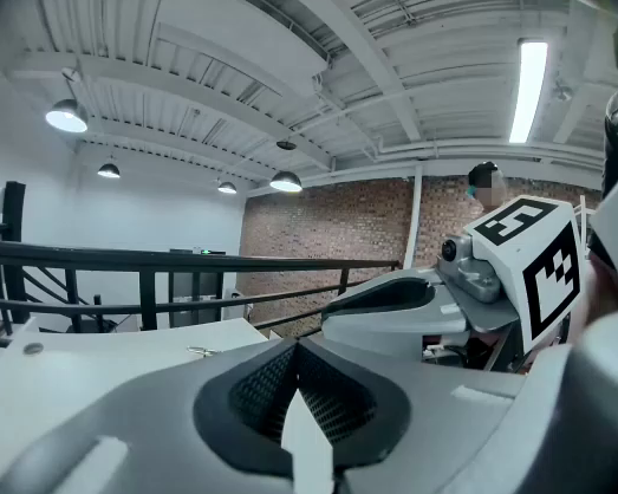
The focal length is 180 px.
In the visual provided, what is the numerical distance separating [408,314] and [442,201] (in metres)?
3.303

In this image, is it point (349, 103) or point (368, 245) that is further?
point (368, 245)

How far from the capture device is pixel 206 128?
2912mm

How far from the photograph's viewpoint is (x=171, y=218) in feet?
15.498

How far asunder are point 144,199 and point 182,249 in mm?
1999

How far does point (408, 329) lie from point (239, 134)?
13.829 feet

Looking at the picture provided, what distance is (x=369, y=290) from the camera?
15.3cm

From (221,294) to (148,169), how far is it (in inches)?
204.20

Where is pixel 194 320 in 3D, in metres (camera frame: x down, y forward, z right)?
(2.768, 5.648, -4.287)

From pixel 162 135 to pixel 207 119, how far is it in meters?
1.314

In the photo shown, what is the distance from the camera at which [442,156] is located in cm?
248.7

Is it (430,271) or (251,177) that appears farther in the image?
(251,177)

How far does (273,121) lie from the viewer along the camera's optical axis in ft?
8.667

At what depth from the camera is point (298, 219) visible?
4650 millimetres

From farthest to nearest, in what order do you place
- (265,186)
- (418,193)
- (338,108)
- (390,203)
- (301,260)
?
(265,186) > (390,203) > (418,193) > (338,108) > (301,260)

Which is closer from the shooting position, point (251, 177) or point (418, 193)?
point (418, 193)

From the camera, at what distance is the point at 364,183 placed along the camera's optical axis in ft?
11.322

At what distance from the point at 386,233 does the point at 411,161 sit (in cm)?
134.1

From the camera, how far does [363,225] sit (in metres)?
3.434

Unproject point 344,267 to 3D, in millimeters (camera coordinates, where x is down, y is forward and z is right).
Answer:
(184, 1574, 318)

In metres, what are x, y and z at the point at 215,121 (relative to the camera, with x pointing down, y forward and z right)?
(-2.366, 2.692, -1.701)

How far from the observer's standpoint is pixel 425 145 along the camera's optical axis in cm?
215.7

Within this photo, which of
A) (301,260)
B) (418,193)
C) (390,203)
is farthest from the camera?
(390,203)
